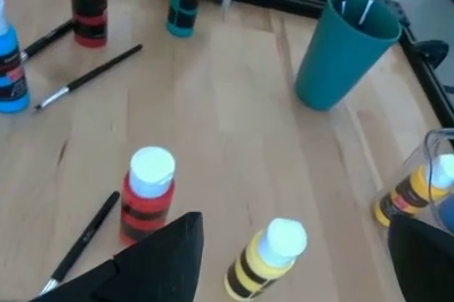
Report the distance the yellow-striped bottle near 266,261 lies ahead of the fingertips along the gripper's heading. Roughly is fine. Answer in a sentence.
The remaining forward travel before the fingers are even with the yellow-striped bottle near 266,261 is 11 cm.
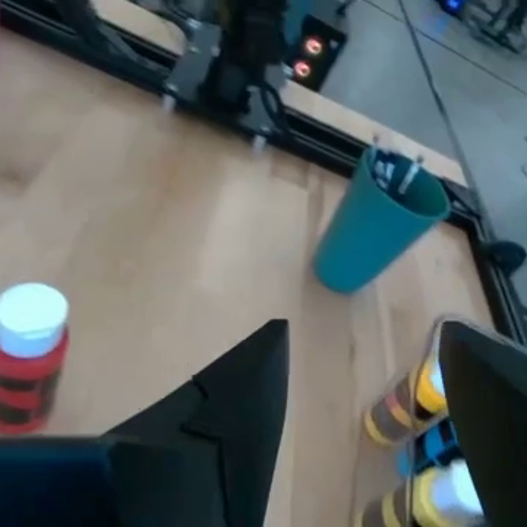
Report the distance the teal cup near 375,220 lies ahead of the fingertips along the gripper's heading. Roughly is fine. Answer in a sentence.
The remaining forward travel before the fingers are even with the teal cup near 375,220 is 28 cm.
